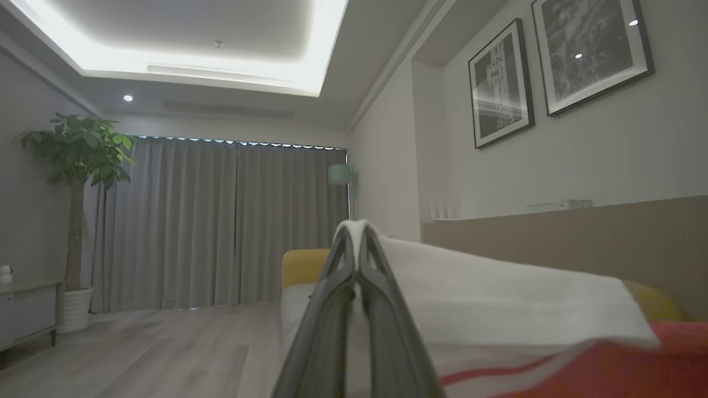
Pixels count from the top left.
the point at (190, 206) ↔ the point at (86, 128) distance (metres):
1.23
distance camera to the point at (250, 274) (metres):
3.37
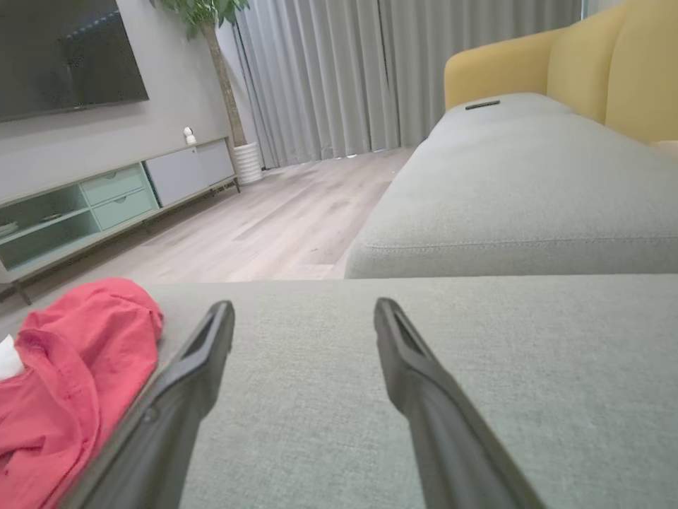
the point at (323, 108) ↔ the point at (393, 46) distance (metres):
0.83
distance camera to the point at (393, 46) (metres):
3.29
